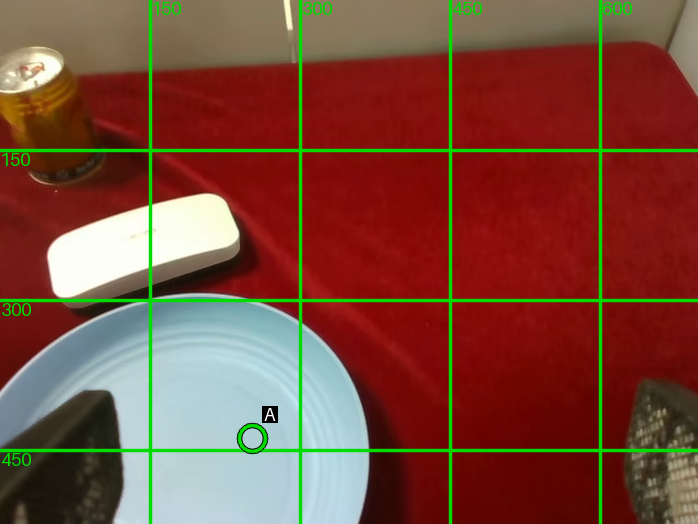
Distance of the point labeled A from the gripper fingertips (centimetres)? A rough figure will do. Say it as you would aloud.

Twenty-nine centimetres.

